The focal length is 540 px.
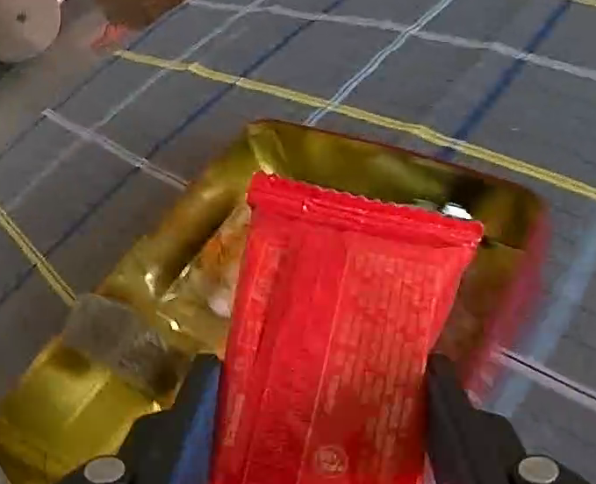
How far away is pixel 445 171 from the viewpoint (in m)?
0.248

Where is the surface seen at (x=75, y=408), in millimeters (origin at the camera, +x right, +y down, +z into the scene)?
(-119, 89, 260)

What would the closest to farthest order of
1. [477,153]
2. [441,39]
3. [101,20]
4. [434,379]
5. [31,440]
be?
[434,379], [31,440], [477,153], [441,39], [101,20]

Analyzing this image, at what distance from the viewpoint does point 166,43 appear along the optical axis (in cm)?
54.7

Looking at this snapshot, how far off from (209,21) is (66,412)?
17.35 inches

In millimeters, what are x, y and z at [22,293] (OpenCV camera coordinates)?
(-201, 39, 356)

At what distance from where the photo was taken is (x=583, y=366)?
21.0 cm

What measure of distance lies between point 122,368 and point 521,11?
0.401m

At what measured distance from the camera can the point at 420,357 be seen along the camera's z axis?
104mm

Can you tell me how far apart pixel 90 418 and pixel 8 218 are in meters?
0.244

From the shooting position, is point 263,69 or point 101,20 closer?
point 263,69

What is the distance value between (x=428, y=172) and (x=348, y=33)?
239 millimetres

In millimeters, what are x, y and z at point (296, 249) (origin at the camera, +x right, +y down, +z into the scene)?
(0, 2, 112)

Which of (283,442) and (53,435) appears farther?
(53,435)

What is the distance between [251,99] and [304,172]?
0.436 feet

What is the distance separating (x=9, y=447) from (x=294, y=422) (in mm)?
199

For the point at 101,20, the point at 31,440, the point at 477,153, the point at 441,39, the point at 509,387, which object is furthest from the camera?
the point at 101,20

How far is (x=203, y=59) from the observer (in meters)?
0.490

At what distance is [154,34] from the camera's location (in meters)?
0.576

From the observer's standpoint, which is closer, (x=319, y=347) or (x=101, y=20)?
(x=319, y=347)

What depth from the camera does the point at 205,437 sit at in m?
0.097

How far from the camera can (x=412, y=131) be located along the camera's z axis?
33.9cm

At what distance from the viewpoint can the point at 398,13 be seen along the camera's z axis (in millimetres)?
443
